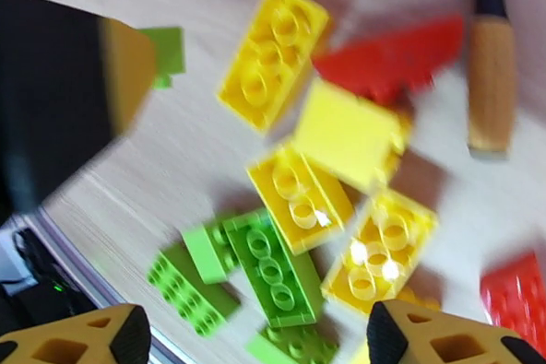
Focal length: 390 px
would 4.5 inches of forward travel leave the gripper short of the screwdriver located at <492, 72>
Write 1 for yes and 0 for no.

0

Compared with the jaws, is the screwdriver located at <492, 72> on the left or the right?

Right.

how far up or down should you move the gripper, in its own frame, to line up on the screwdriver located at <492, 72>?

1.9 inches up.

